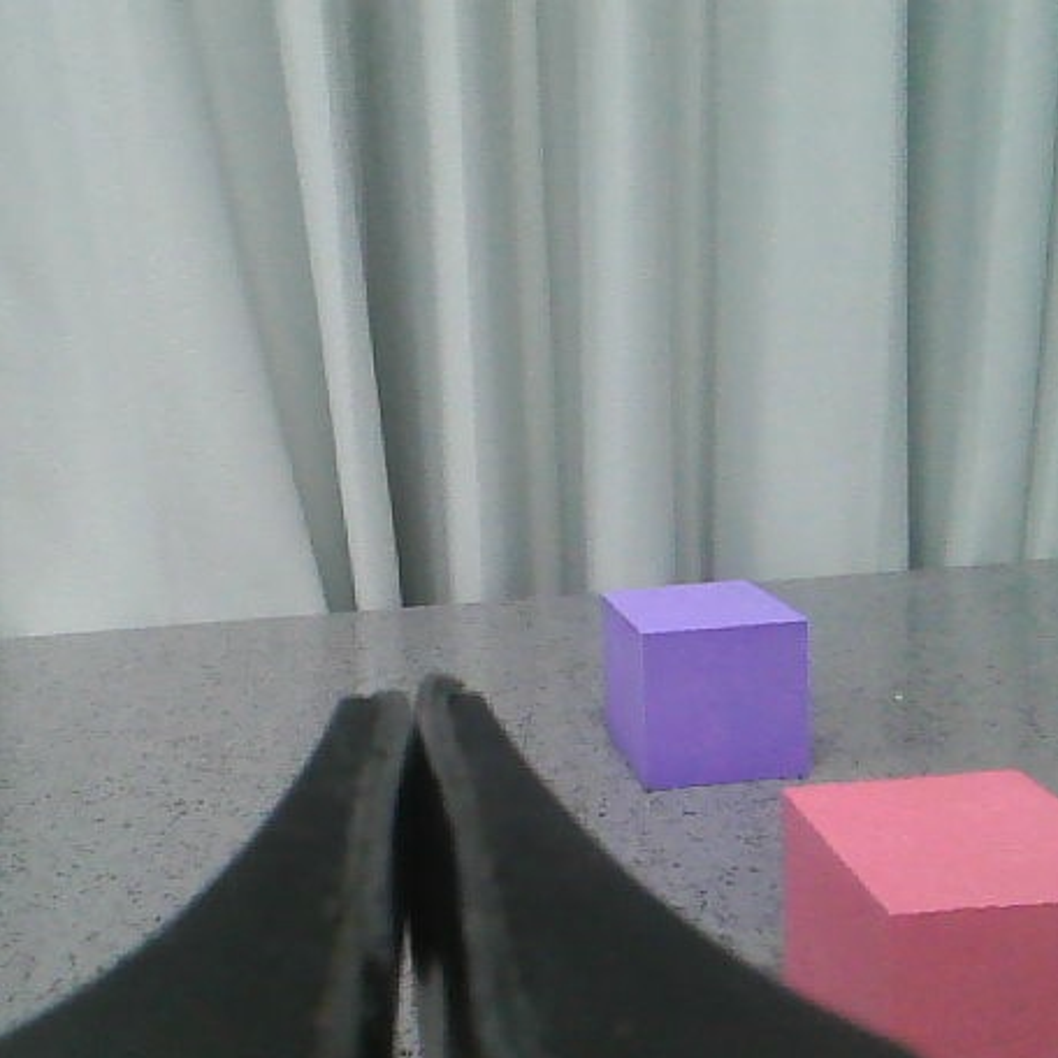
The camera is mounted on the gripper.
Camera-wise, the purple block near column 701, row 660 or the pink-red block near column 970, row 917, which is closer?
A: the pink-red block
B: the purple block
A
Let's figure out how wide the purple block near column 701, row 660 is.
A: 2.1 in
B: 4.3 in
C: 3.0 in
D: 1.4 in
C
